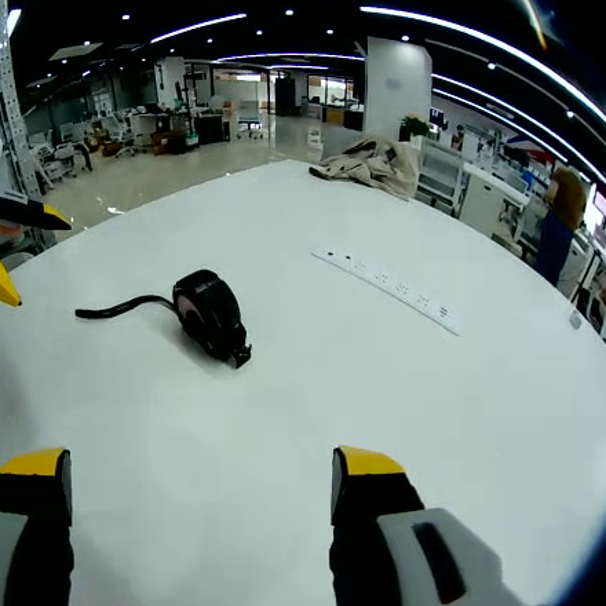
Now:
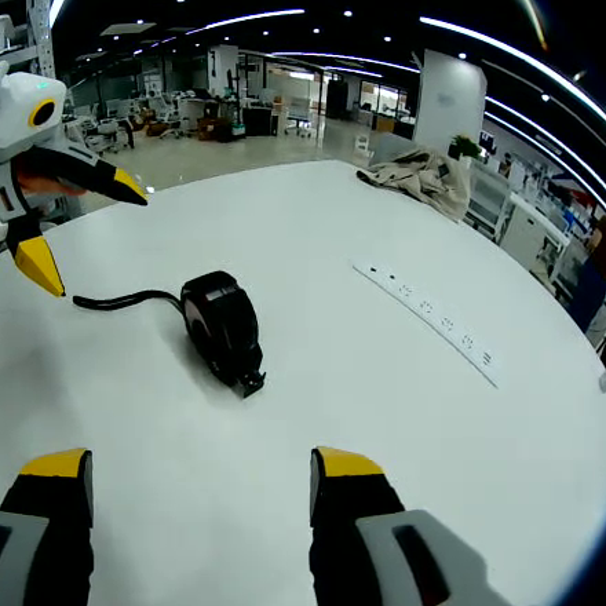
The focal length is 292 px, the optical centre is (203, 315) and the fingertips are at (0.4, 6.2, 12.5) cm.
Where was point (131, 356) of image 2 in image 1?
[135, 351]
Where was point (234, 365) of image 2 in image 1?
[225, 342]
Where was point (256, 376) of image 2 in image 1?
[244, 349]
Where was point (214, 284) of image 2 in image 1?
[199, 279]
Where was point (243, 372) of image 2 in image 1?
[232, 348]
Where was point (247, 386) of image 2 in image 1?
[238, 357]
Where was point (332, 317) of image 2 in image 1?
[299, 297]
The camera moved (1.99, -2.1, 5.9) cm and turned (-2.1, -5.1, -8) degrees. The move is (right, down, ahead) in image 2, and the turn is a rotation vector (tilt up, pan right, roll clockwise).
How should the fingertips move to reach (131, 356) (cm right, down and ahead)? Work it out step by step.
Match in image 1: (135, 351)
Lens distortion: small
Corrected for the turn = (135, 351) rotated by (2.1, 5.1, 8) degrees = (159, 332)
Parallax in x = 159 - 131 = 28 px
Pixels from centre = 159 - 203 = -44 px
Depth = (focal length * move right - pixels from centre * move ahead) / parallax = (292 * 1.99 - (-44) * 5.9) / 28 = (581.08 - (-259.6)) / 28 = 840.68 / 28 = 30.0 cm
Right of the camera: about -7.7 cm
Down from the camera: about 4.3 cm
From the fingertips = (right, down, depth) - fingertips = (-7.7, 4.3, 30.0) - (0.4, 6.2, 12.5) = (-8.1, -1.9, 17.5) cm
Would closing now pinch that exact spot? no
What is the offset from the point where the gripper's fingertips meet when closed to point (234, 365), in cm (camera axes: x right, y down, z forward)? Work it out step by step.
Match in image 1: (225, 342)
Lens distortion: small
Corrected for the turn = (225, 342) rotated by (2.1, 5.1, 8) degrees = (248, 336)
Parallax in y = 336 - 365 = -29 px
Pixels from centre = 336 - 315 = 21 px
Depth = (focal length * move down - pixels from centre * move ahead) / parallax = (292 * (-2.1) - 21 * 5.9) / (-29) = (-613.2 - 123.9) / (-29) = -737.1 / (-29) = 25.4 cm
Right of the camera = (x - centre x) * depth / focal length = (234 - 203) * 25.4 / 292 = 2.7 cm
Down from the camera = (y - centre y) * depth / focal length = (365 - 315) * 25.4 / 292 = 4.3 cm
From the fingertips = (right, down, depth) - fingertips = (2.7, 4.3, 25.4) - (0.4, 6.2, 12.5) = (2.3, -1.9, 12.9) cm
Would closing now pinch that exact spot? no
